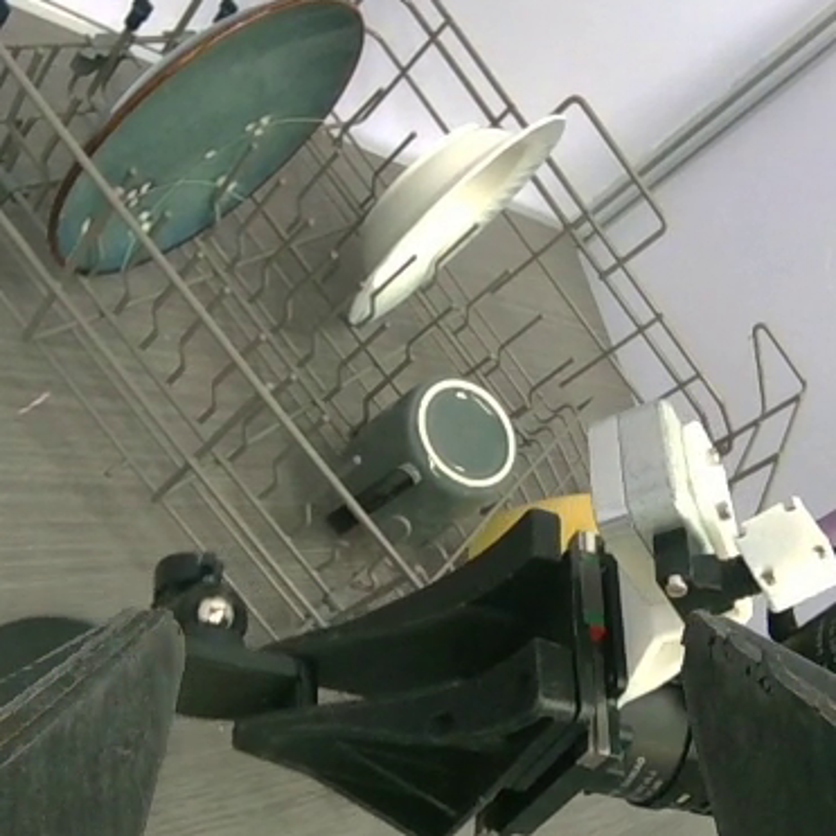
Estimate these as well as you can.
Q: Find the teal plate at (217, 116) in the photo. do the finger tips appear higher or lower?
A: lower
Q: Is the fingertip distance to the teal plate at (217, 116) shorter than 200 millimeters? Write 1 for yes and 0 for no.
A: 0
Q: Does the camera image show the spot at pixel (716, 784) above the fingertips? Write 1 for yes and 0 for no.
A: 0
